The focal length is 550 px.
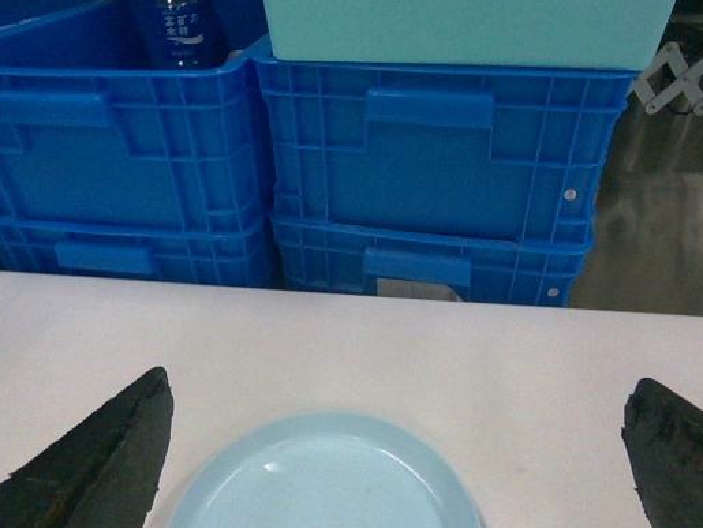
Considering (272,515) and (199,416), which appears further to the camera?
(199,416)

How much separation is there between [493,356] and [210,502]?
24.9 cm

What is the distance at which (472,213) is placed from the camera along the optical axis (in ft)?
1.68

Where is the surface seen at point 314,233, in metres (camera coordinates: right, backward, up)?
(-0.037, -0.552, 0.030)

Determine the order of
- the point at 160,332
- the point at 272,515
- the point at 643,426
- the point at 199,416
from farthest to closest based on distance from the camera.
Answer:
the point at 160,332
the point at 199,416
the point at 272,515
the point at 643,426

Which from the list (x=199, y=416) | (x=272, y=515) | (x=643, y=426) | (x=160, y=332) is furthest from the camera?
(x=160, y=332)

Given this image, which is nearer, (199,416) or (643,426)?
(643,426)

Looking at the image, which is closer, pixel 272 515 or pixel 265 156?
pixel 272 515

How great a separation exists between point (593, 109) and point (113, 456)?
1.467 feet

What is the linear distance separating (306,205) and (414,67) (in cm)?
16.9

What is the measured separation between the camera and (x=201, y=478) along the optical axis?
35.9 cm

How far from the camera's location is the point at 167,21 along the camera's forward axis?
0.73 m

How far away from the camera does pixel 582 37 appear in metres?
0.41

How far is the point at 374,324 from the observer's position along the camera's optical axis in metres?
0.50

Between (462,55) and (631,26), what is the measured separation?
12.1 cm

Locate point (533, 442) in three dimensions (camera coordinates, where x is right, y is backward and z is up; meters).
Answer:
(0.128, -0.387, -0.127)

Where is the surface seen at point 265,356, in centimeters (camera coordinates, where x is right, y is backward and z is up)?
(-7.3, -46.6, -7.9)

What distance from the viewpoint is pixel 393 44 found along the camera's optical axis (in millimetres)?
431

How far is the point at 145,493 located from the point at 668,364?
0.47 m

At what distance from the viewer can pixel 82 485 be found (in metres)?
0.07

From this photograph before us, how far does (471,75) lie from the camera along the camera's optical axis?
43.7 cm

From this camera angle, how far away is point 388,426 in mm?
383

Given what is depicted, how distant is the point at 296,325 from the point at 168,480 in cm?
17.7
